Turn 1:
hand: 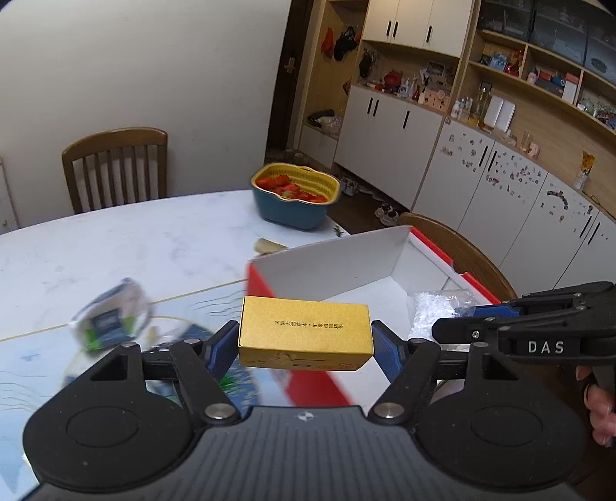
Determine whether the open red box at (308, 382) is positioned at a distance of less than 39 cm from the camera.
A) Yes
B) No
A) Yes
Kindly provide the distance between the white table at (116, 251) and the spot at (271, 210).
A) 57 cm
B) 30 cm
B) 30 cm
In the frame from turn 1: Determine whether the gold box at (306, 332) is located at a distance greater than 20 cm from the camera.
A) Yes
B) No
B) No
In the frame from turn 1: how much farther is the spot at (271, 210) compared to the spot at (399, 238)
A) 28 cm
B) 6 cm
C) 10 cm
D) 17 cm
C) 10 cm
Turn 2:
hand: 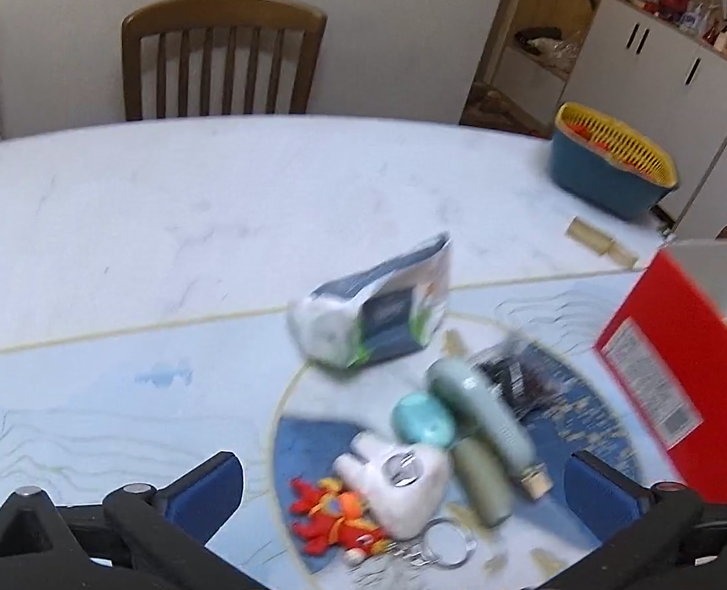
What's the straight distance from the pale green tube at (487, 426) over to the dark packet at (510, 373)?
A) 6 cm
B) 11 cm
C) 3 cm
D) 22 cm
A) 6 cm
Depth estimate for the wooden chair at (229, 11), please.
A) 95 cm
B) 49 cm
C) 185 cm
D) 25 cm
A) 95 cm
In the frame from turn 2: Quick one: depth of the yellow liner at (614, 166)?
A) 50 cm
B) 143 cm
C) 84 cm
A) 50 cm
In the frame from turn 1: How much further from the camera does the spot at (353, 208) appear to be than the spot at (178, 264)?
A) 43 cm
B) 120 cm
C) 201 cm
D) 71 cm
C) 201 cm
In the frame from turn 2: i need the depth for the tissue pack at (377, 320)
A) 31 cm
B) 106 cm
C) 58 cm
A) 31 cm
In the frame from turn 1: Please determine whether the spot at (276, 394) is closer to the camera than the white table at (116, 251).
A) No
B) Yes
B) Yes
